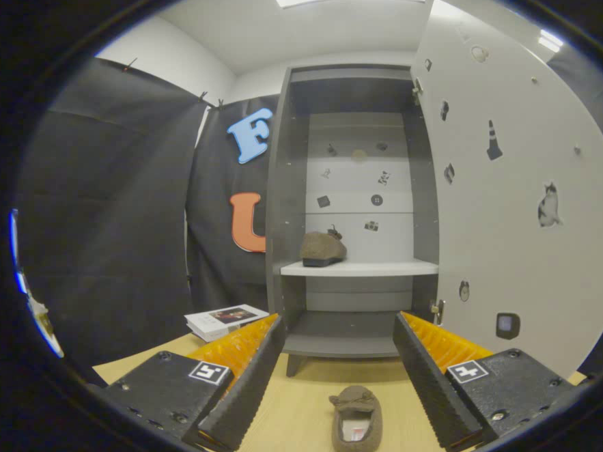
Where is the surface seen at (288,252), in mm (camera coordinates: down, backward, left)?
(72, -526, 32)

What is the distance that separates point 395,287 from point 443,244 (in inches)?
12.80

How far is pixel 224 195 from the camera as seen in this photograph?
1.02 meters

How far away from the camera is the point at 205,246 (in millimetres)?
979

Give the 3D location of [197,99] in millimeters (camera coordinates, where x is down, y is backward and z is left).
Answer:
(-856, -979, 666)

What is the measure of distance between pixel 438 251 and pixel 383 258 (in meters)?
0.24

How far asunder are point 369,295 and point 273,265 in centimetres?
36.6

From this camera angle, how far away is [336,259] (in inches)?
20.69

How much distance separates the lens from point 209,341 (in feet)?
1.61

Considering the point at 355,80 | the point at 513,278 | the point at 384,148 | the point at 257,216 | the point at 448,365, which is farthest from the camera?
the point at 257,216

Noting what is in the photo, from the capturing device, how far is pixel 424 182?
0.51 m

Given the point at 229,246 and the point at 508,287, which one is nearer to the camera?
the point at 508,287

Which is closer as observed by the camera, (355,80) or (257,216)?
(355,80)

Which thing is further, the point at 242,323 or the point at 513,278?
the point at 242,323

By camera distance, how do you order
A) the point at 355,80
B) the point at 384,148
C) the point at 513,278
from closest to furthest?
1. the point at 513,278
2. the point at 355,80
3. the point at 384,148

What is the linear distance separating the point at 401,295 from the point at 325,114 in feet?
2.61

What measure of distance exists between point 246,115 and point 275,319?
49.97 inches

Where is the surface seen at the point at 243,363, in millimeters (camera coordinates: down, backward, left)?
(77, -85, 32)

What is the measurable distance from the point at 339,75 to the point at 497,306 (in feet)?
2.25

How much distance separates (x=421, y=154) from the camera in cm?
50.3

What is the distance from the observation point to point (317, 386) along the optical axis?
1.269ft

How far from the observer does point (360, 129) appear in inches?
27.65

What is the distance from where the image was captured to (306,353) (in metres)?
0.40
